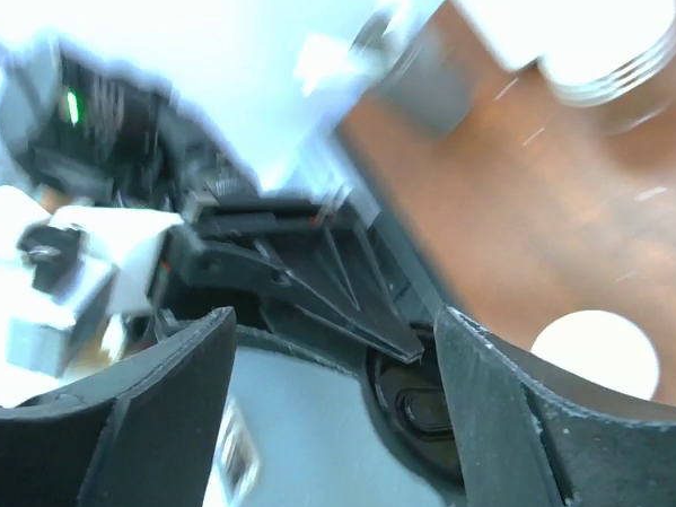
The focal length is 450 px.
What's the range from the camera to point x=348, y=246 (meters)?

Roughly 0.244 meters from the viewpoint.

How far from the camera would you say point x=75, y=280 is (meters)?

0.173 meters from the camera.

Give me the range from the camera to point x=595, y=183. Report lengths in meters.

It's 0.485 meters away.

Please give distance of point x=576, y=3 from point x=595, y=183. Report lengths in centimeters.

It comes to 22.3 centimeters.

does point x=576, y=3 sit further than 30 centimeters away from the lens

yes

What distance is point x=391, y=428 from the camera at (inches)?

Somewhere near 7.9 inches.

